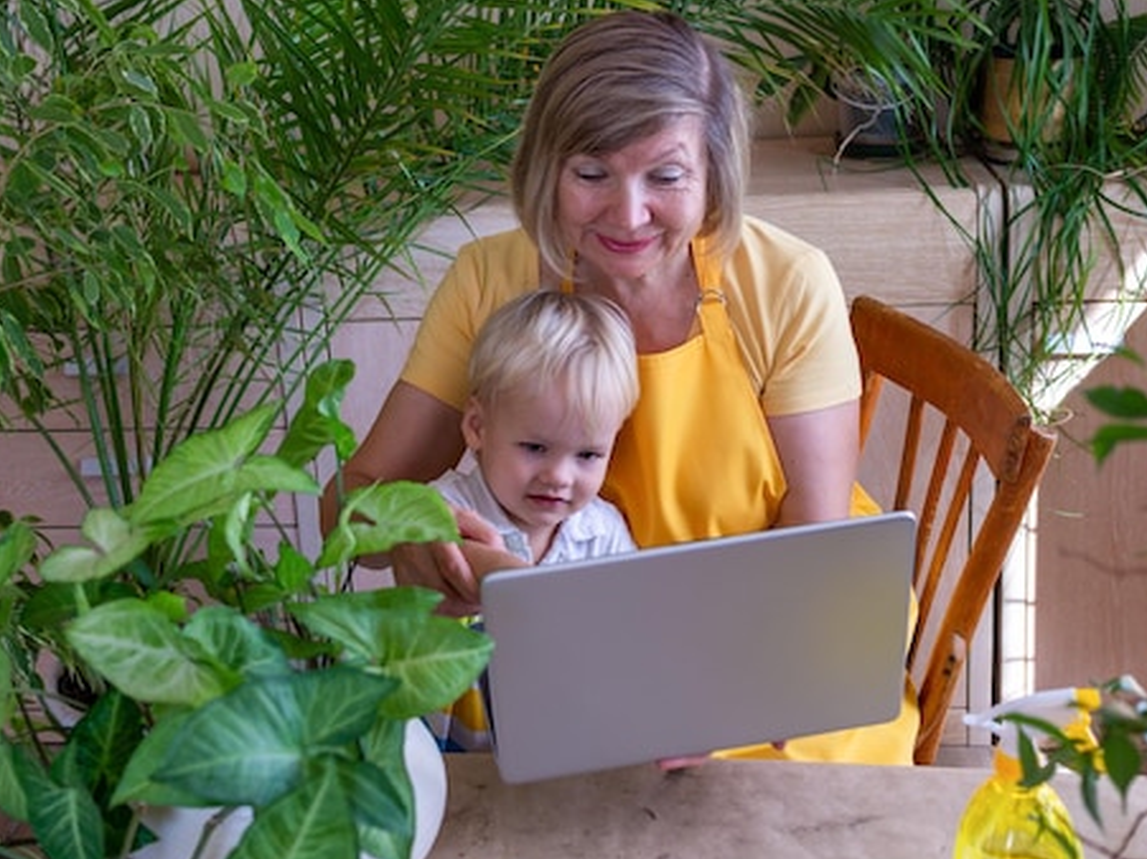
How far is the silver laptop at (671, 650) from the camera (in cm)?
120.9
